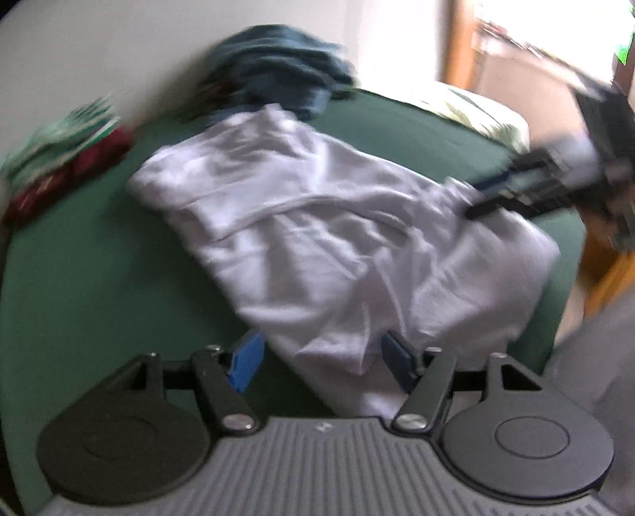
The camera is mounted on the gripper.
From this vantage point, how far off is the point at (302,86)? 49.0 centimetres
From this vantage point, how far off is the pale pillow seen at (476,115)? 85.0 centimetres
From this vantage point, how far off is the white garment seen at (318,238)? 25.0 centimetres
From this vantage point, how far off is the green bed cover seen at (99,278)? 23.6 centimetres
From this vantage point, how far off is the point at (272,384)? 17.8 centimetres
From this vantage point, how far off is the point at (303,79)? 49.1 centimetres
